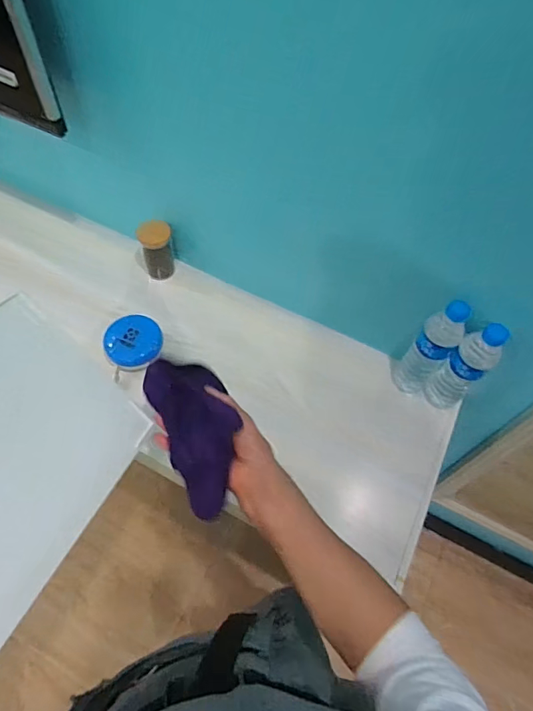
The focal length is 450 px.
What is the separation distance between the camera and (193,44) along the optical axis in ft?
2.65

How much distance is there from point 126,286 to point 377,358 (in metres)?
0.51

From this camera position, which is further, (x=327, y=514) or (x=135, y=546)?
(x=135, y=546)

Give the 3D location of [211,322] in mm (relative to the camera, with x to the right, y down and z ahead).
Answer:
(-108, -65, 888)

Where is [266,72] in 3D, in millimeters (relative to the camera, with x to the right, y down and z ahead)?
(1, -520, 826)

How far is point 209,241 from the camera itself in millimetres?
945

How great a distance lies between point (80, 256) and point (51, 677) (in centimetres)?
107.0

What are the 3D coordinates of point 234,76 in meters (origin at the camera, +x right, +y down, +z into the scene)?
(-0.060, -0.519, 0.836)

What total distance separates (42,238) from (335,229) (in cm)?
61.8

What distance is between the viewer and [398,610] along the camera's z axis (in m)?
0.40

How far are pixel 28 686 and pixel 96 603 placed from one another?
22.6 cm

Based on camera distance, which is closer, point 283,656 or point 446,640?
point 283,656

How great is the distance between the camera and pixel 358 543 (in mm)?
705

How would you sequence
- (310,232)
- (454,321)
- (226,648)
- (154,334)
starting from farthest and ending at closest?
(310,232) → (154,334) → (454,321) → (226,648)

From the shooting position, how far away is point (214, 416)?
48.9 centimetres

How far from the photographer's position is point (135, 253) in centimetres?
94.1

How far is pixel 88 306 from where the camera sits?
0.87 m

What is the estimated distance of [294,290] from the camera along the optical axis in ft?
3.03

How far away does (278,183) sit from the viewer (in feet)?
2.94

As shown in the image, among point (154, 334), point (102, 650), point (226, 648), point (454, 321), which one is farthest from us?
point (102, 650)

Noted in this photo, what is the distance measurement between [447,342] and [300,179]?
17.13 inches

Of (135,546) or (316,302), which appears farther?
(135,546)

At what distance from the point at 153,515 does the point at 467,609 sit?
3.096 ft
